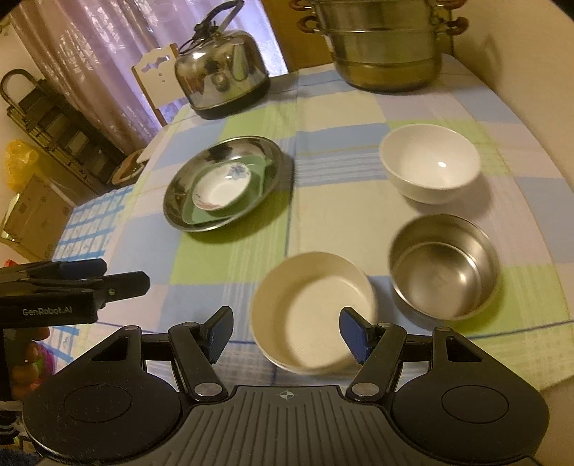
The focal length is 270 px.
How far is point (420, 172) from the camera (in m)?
0.304
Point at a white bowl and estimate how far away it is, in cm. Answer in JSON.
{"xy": [429, 162], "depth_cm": 29.8}
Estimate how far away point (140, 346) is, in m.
0.071
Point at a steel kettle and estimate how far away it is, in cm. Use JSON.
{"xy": [222, 75], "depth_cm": 50.8}
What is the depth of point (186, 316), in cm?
32.5
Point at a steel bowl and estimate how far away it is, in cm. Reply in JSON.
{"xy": [234, 148], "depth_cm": 45.7}
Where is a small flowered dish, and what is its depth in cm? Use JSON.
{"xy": [224, 183], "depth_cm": 43.5}
